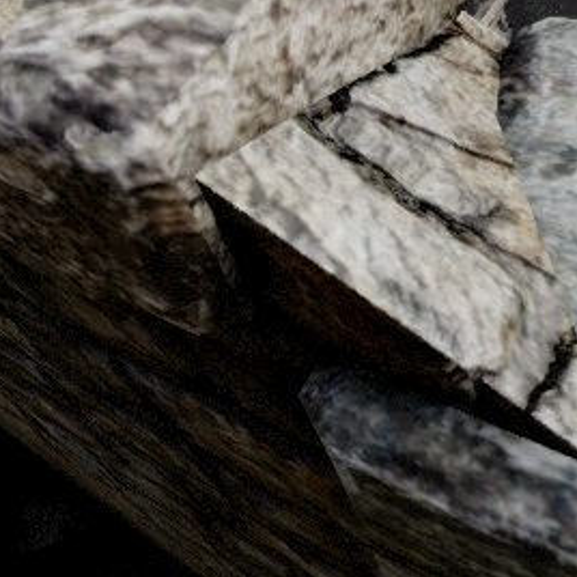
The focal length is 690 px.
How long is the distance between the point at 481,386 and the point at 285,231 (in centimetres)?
28

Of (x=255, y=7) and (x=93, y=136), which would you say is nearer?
(x=93, y=136)

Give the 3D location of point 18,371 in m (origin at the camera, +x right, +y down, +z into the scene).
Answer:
(-0.94, 0.26, 2.73)

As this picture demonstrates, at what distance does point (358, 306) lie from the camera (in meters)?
0.81

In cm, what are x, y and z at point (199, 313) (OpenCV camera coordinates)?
(-11, 2, 97)

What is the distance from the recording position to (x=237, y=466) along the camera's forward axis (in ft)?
6.12

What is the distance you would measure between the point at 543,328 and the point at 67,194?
60 cm

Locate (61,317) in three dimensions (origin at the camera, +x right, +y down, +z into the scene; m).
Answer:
(-0.50, 0.05, 1.69)

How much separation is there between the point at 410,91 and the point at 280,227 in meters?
0.40

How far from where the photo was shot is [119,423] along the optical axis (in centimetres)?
236

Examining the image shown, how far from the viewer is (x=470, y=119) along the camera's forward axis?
107 centimetres

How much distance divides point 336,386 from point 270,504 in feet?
3.78

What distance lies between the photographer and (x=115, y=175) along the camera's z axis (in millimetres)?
759

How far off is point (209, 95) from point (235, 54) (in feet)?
0.19

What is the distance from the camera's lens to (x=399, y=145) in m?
0.95

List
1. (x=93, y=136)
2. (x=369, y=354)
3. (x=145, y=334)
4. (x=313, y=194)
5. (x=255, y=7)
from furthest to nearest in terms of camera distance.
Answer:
(x=145, y=334) > (x=369, y=354) > (x=313, y=194) > (x=255, y=7) > (x=93, y=136)

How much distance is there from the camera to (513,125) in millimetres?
1082

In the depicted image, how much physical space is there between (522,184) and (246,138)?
17.7 inches

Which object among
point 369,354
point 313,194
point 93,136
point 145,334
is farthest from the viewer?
point 145,334

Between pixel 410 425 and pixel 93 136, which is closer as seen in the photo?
pixel 93 136

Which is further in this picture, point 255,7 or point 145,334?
point 145,334

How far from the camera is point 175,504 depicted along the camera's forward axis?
3.21 meters

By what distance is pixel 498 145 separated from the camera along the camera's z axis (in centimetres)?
105
